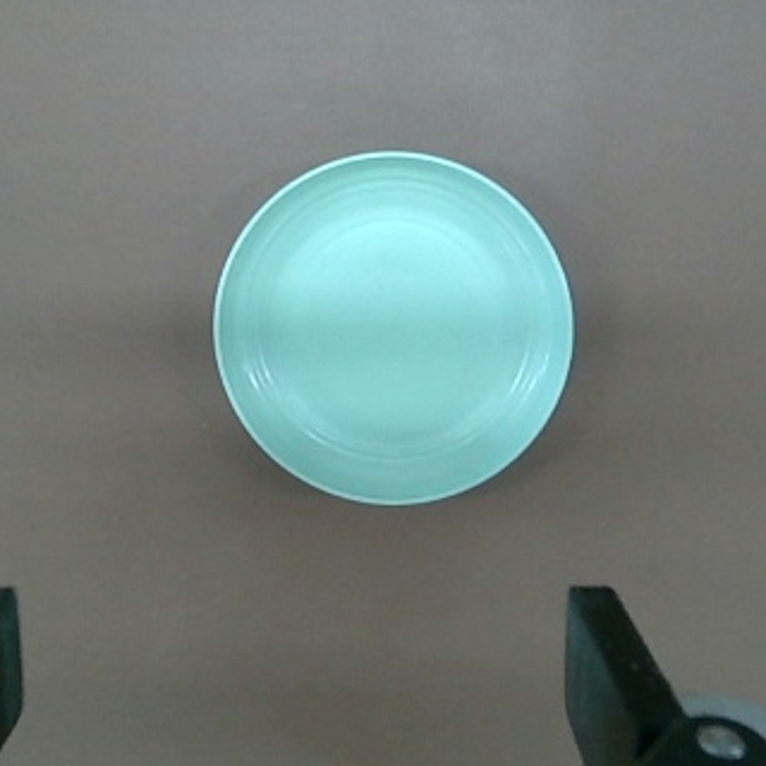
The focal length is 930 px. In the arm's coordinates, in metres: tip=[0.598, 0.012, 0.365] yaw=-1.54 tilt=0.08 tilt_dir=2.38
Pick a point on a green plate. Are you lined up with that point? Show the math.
Green plate: pixel (391, 305)
Going straight down, the gripper lands at: (372, 275)
Error right in the image ≈ 0.010 m
Error up in the image ≈ -0.017 m
Image right, in the arm's axes = (cos(yaw), sin(yaw)) = (cos(-1.54), sin(-1.54)) = (0.031, -1.000)
Image up, in the arm's axes = (-sin(yaw), cos(yaw)) = (1.000, 0.031)
Move = error right × image right + error up × image up = 0.010 × (0.031, -1.000) + (-0.017) × (1.000, 0.031) = (-0.017, -0.011) m
Target = tip + move = (0.598, 0.012) + (-0.017, -0.011) = (0.581, 0.001) m
Length of the move = √((-0.017)² + (-0.011)²) = 0.02025 m
Lined up (within 0.02 m)? 0.02025 ≥ 0.02, so no
